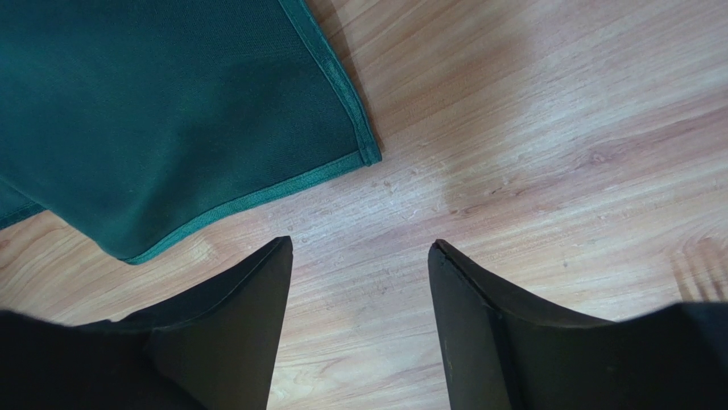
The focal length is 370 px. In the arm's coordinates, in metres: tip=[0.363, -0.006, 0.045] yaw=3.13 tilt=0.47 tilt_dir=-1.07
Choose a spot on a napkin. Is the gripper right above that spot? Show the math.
Napkin: pixel (171, 110)
Going straight down, the gripper lands at: (373, 211)
Gap right in the image: about -0.099 m
Gap up in the image: about 0.045 m
Image right, in the arm's axes = (cos(yaw), sin(yaw)) = (cos(3.13), sin(3.13)) = (-1.000, 0.012)
Image up, in the arm's axes = (-sin(yaw), cos(yaw)) = (-0.012, -1.000)
Move = gap right * image right + gap up * image up = -0.099 * (-1.000, 0.012) + 0.045 * (-0.012, -1.000) = (0.098, -0.046) m
Goal = tip + move = (0.363, -0.006) + (0.098, -0.046) = (0.461, -0.052) m
Distance to move = sqrt(0.098^2 + (-0.046)^2) = 0.108 m
Lined up (within 0.02 m)? 0.108 >= 0.02, so no
